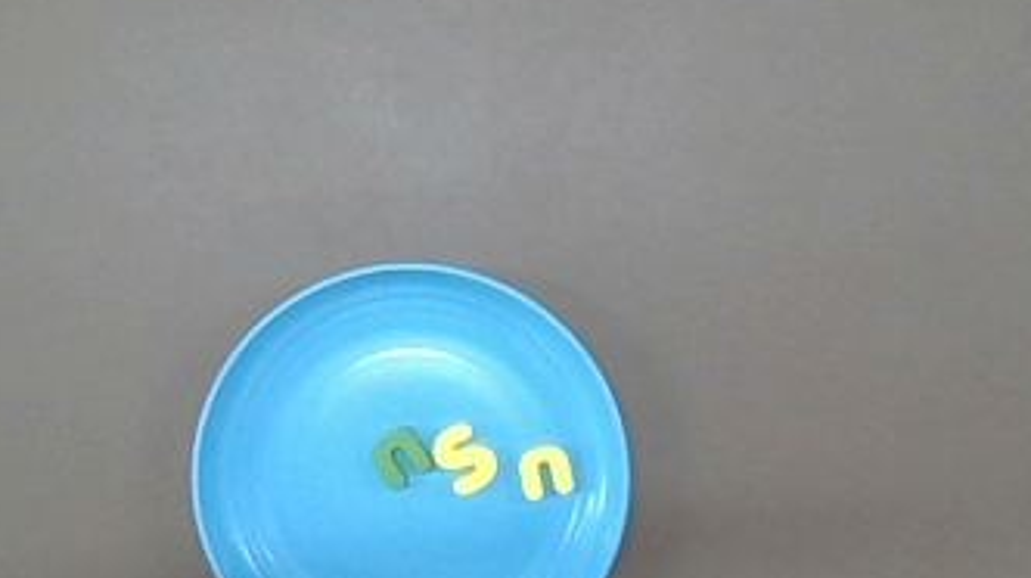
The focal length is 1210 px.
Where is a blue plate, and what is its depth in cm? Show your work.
Location: (414, 455)
Edge pixels: (194, 478), (628, 478)
Apparent span = 628 − 194 = 434 px
Real span ≈ 19.8 cm
Distance from the camera = focal length × real span ÷ apparent span = 1210 × 19.8 ÷ 434 = 55.2 cm
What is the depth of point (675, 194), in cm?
55.9
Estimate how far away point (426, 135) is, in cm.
55.4
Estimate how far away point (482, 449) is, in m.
0.56
